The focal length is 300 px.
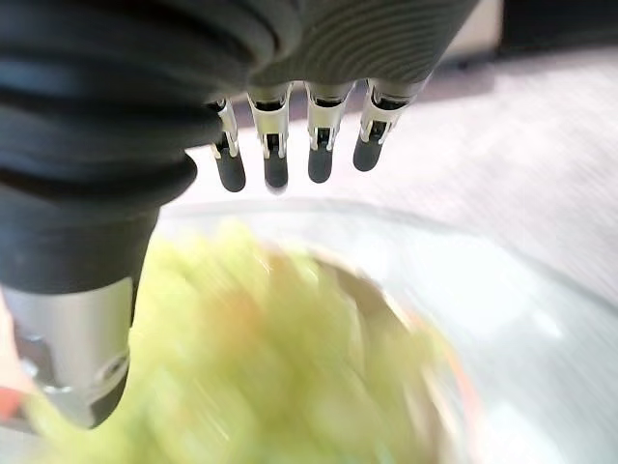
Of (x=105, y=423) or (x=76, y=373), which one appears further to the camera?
(x=105, y=423)

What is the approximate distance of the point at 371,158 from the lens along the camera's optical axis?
170 mm

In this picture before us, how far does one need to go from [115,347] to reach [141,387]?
0.076m

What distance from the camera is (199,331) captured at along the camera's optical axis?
0.147m

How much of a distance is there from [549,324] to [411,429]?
14.1 cm

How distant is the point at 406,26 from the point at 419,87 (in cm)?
4.4

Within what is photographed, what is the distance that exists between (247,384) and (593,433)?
0.191 metres

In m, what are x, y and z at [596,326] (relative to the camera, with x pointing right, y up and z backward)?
(0.188, -0.049, -0.189)

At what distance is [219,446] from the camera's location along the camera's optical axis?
10.4 centimetres

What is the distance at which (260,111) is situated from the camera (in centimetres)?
12.9

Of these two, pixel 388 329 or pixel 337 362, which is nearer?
pixel 337 362

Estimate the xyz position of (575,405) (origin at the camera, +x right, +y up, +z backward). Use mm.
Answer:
(159, -89, -170)

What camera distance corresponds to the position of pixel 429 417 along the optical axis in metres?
0.126

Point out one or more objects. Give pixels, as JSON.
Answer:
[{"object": "grapes", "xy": [261, 367]}]

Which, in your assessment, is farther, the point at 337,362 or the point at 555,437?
the point at 555,437

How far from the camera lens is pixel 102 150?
0.146 ft

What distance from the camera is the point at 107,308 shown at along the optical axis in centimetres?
6.4

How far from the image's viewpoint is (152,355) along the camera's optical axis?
0.140 m
